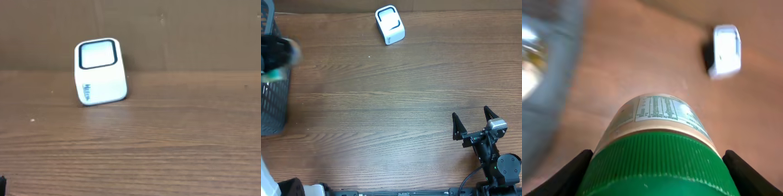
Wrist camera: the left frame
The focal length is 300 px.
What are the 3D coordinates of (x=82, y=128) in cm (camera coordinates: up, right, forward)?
(-4.9, -7.7, 49.1)

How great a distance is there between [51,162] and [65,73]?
33.4cm

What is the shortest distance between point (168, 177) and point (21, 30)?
0.56 meters

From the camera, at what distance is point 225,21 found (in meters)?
0.56

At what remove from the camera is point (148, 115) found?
49.3cm

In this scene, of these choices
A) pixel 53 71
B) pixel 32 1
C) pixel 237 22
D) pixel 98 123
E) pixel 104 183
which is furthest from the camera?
pixel 53 71

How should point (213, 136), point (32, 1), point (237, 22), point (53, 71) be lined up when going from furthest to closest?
point (53, 71) > point (32, 1) > point (237, 22) > point (213, 136)

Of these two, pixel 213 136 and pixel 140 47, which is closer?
pixel 213 136

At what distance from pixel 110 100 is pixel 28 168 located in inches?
7.38

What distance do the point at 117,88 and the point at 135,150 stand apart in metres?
0.16

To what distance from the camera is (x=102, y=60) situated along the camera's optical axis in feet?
1.82

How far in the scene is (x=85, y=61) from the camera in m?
0.56

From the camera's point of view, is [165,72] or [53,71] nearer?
[165,72]

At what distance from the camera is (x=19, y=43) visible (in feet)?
2.51

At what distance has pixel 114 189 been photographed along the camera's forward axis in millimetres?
359

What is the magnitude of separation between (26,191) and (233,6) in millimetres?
461

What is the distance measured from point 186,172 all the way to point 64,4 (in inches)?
18.84

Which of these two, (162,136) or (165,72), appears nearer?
(162,136)

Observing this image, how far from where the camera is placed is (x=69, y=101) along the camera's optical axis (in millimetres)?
583

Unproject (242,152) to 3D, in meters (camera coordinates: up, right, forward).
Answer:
(-0.071, 0.146, 0.373)

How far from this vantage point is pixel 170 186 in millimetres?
347

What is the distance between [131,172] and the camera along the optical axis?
0.38 meters

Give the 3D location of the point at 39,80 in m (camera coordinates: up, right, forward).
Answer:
(0.042, -0.209, 0.704)
